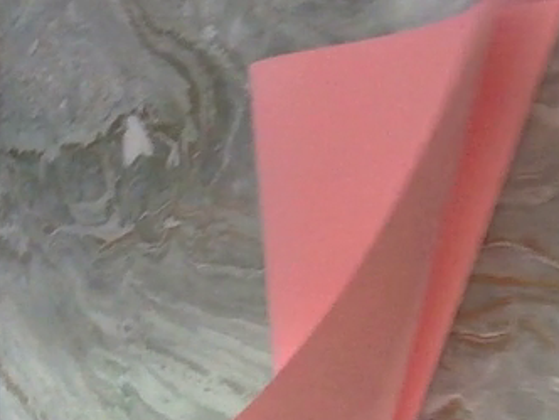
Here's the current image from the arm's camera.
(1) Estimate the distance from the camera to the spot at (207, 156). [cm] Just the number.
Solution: 20.8
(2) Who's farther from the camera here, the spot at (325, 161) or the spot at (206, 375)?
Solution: spot at (206, 375)
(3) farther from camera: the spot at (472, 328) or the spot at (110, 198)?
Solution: spot at (110, 198)
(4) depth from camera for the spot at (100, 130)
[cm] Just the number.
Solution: 26.4
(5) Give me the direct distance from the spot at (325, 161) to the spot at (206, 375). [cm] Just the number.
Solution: 8.9
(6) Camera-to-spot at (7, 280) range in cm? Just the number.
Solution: 36.1
